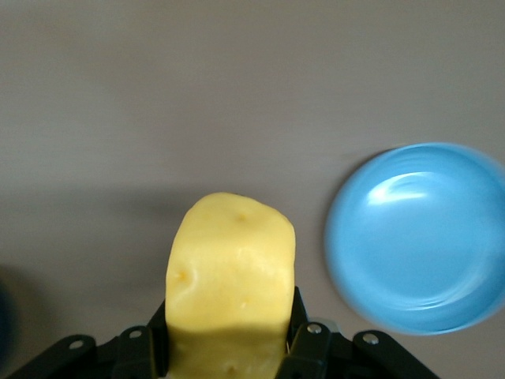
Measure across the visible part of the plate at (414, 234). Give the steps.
Physical size: about 19.3 cm
Edge pixels: (415, 144), (415, 333)
Apparent size = 333 - 144 = 189 px
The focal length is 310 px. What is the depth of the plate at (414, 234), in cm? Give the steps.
Distance = focal length * physical size / apparent size = 310 * 19.3 / 189 = 31.7 cm
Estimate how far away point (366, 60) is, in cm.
32.3
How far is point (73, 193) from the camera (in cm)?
33.8
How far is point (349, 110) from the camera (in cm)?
32.5
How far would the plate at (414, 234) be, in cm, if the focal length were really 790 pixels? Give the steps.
Distance = focal length * physical size / apparent size = 790 * 19.3 / 189 = 80.7 cm
